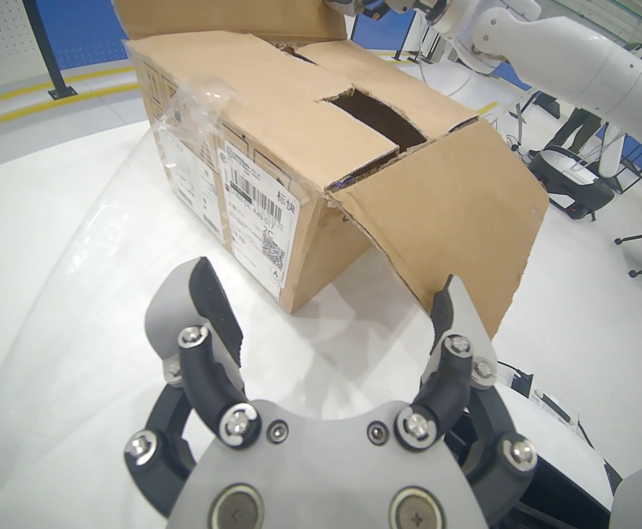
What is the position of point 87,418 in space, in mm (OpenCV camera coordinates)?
(-184, 118, 168)

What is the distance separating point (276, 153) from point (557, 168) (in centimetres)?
284.6

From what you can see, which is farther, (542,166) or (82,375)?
(542,166)

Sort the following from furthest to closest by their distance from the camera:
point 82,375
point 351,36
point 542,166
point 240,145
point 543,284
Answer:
1. point 351,36
2. point 542,166
3. point 543,284
4. point 82,375
5. point 240,145

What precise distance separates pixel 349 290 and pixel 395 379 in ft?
0.351

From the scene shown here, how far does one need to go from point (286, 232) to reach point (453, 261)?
110 mm

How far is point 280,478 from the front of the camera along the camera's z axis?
4.9cm

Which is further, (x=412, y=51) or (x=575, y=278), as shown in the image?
(x=412, y=51)

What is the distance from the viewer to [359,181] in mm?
136

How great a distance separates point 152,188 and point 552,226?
259.3 centimetres

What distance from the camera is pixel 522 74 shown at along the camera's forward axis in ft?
0.917

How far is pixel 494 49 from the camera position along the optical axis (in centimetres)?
28.4

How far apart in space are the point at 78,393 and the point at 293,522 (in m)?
0.238

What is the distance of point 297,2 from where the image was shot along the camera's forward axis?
0.901ft

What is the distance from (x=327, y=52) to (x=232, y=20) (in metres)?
0.116

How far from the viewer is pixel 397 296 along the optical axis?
300 mm

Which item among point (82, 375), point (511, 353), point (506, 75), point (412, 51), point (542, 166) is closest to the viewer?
point (82, 375)

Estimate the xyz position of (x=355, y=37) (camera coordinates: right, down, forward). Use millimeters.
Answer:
(348, -2760, 2754)

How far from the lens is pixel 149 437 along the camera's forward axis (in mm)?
64

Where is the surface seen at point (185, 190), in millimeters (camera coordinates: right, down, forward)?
(-160, -85, 266)

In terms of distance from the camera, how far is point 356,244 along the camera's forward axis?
0.257 m

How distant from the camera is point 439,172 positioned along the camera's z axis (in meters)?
0.172

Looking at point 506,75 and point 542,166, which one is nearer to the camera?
point 542,166
